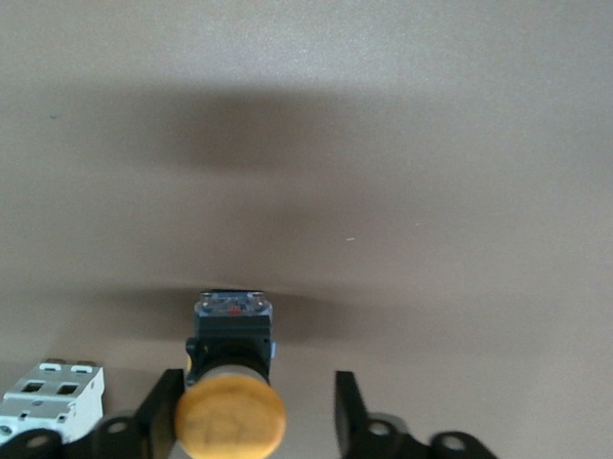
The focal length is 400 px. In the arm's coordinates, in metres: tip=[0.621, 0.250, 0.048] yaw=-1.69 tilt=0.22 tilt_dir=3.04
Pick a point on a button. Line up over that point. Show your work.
Button: at (229, 416)
Spot straight below the gripper: (262, 391)
Offset right in the image: about -0.008 m
Offset up in the image: about 0.019 m (as if seen from straight overhead; perspective puts the point's pixel below the landing spot)
Image right, in the arm's axes = (cos(yaw), sin(yaw)) = (cos(-1.69), sin(-1.69)) = (-0.119, -0.993)
Image up, in the arm's axes = (-sin(yaw), cos(yaw)) = (0.993, -0.119)
Move = offset right * image right + offset up * image up = -0.008 * (-0.119, -0.993) + 0.019 * (0.993, -0.119) = (0.020, 0.006) m
New position = tip + move = (0.621, 0.250) + (0.020, 0.006) = (0.641, 0.256) m
Distance to move = sqrt(0.020^2 + 0.006^2) = 0.021 m
Lined up already (within 0.02 m)? 0.021 >= 0.02, so no
